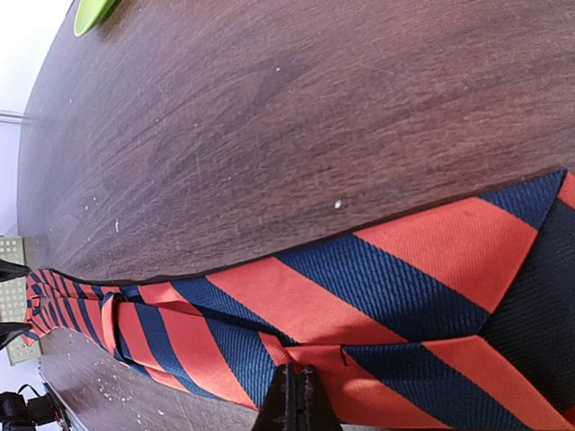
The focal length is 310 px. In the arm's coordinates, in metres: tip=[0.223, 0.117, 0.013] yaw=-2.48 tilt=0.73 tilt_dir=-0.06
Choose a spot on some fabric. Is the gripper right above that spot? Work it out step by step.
Fabric: at (432, 318)
Spot straight below the gripper: (307, 368)
Error right in the picture: about 0.042 m
Error up in the picture: about 0.026 m
Picture right, in the arm's axes = (cos(yaw), sin(yaw)) = (cos(-2.48), sin(-2.48)) = (-0.789, -0.614)
Picture up, in the arm's axes = (-sin(yaw), cos(yaw)) = (0.614, -0.789)
Move = error right * picture right + error up * picture up = 0.042 * (-0.789, -0.614) + 0.026 * (0.614, -0.789) = (-0.017, -0.046) m
Goal = tip + move = (0.223, 0.117) + (-0.017, -0.046) = (0.206, 0.071) m
Length of the move = sqrt((-0.017)^2 + (-0.046)^2) = 0.049 m
Lined up (within 0.02 m)? 0.049 >= 0.02, so no
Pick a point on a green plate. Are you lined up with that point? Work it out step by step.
Green plate: at (96, 13)
Spot straight below the gripper: (307, 368)
Error right in the picture: about -0.195 m
Error up in the picture: about 0.241 m
Picture right, in the arm's axes = (cos(yaw), sin(yaw)) = (cos(-2.48), sin(-2.48)) = (-0.789, -0.614)
Picture up, in the arm's axes = (-sin(yaw), cos(yaw)) = (0.614, -0.789)
Move = error right * picture right + error up * picture up = -0.195 * (-0.789, -0.614) + 0.241 * (0.614, -0.789) = (0.302, -0.070) m
Goal = tip + move = (0.223, 0.117) + (0.302, -0.070) = (0.525, 0.047) m
Length of the move = sqrt(0.302^2 + (-0.070)^2) = 0.310 m
Lined up (within 0.02 m)? 0.310 >= 0.02, so no
